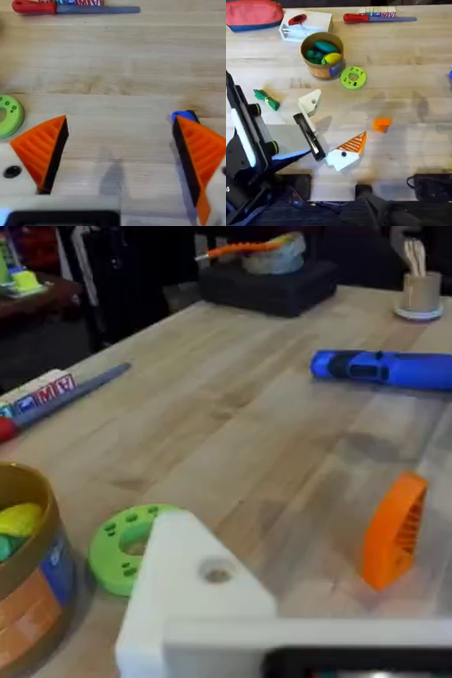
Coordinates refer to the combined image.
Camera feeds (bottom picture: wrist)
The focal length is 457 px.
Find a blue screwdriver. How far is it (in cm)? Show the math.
Pixel: (392, 369)
Opposite edges: (395, 387), (397, 352)
Apparent size = sqrt((397 - 395)^2 + (387 - 352)^2) = 35 px
Physical size ≈ 4.4 cm
Distance from the camera = focal length * physical size / apparent size = 457 * 4.4 / 35 = 57.5 cm
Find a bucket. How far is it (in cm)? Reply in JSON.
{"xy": [26, 601], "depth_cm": 27.9}
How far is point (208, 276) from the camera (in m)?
0.88
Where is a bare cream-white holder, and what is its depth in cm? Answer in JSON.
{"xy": [190, 590], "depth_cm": 15.4}
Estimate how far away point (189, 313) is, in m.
0.88
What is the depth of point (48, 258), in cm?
349.1
